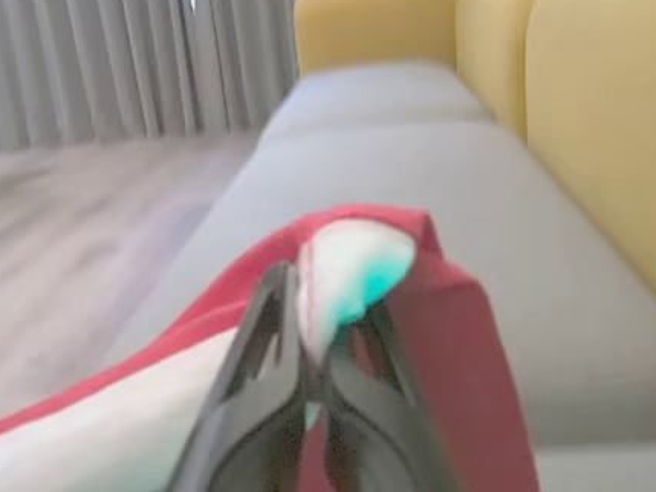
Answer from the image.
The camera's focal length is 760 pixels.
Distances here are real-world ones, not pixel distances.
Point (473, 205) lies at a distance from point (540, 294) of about 0.28 metres.
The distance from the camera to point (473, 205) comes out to 0.99 metres.
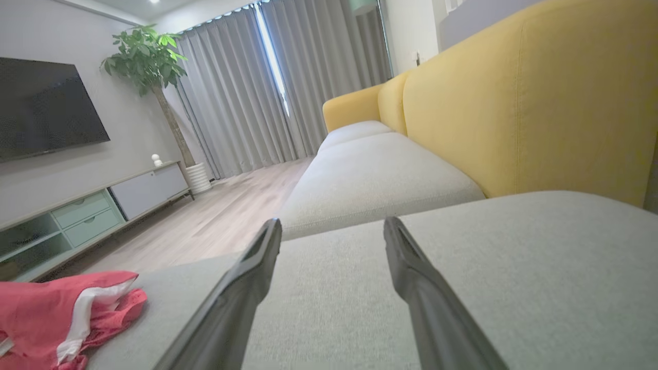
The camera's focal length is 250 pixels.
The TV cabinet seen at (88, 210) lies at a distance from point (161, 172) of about 0.83 metres.
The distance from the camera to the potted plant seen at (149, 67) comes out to 2.73 metres.
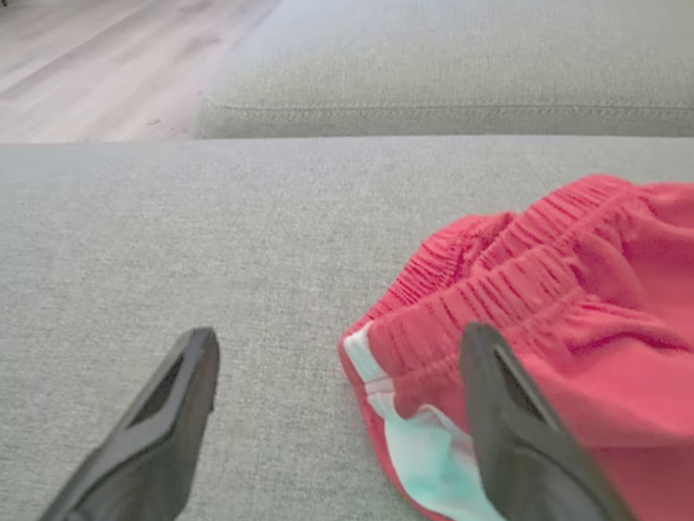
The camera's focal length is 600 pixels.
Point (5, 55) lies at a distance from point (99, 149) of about 2.03 metres.
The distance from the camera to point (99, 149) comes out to 0.40 metres.
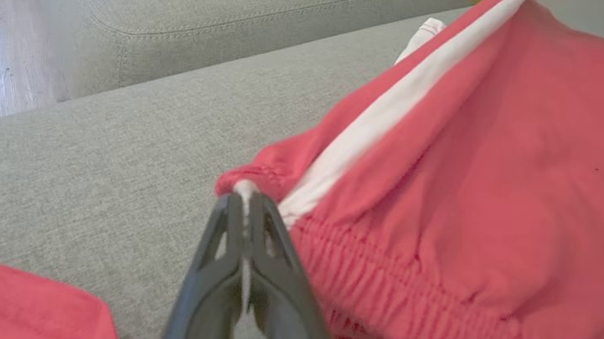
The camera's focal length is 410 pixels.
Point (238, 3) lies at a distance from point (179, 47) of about 0.09 metres.
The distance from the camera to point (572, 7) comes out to 0.46 metres.
